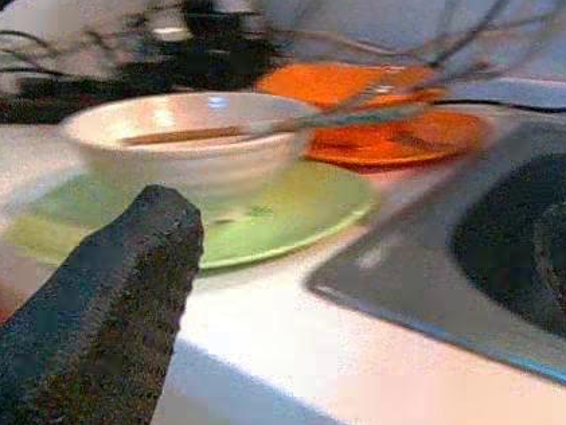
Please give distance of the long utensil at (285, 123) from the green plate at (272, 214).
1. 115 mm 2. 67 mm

2. 67 mm

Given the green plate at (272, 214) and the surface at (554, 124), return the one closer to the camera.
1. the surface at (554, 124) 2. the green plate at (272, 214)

2. the green plate at (272, 214)

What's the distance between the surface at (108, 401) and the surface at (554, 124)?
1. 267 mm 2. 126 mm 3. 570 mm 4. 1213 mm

3. 570 mm

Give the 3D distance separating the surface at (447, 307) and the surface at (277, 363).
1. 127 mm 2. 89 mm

2. 89 mm

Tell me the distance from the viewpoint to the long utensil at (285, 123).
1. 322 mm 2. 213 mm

1. 322 mm

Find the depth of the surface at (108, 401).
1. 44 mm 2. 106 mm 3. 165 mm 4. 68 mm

4. 68 mm

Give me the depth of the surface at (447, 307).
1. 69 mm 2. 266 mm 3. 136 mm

2. 266 mm

